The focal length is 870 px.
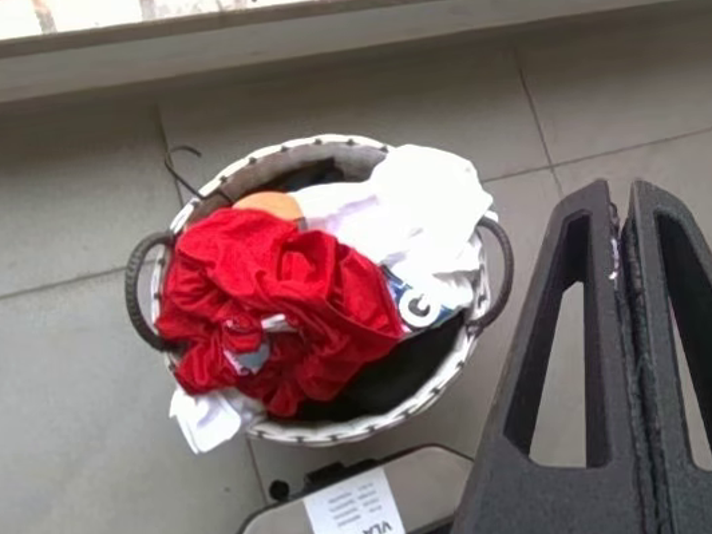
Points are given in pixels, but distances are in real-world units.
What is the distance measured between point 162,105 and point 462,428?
0.695 m

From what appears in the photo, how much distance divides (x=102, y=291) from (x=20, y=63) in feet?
1.128

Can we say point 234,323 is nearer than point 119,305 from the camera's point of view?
Yes

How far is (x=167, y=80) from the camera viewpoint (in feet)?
4.711

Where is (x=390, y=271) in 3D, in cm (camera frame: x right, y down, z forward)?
(4.5, 0.5, 106.5)

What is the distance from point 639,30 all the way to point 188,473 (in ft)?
3.731

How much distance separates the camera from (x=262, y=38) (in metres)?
1.286

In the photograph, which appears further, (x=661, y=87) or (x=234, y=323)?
(x=661, y=87)

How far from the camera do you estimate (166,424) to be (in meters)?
1.358

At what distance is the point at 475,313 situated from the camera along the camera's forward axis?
106.9 cm

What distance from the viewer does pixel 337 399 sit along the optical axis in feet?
3.646

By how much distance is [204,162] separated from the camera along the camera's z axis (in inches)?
56.29

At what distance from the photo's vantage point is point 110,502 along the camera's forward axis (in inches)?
52.34

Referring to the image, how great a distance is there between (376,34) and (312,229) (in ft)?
1.498

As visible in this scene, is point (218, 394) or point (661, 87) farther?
point (661, 87)

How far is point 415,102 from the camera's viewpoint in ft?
4.973

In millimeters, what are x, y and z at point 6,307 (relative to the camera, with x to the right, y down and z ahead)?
(-477, 56, 1345)

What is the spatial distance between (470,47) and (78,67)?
25.98 inches

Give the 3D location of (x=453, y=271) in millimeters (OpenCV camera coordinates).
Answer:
(120, 5, 1060)

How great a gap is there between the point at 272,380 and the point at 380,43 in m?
0.690

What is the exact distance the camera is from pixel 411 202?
3.530 feet
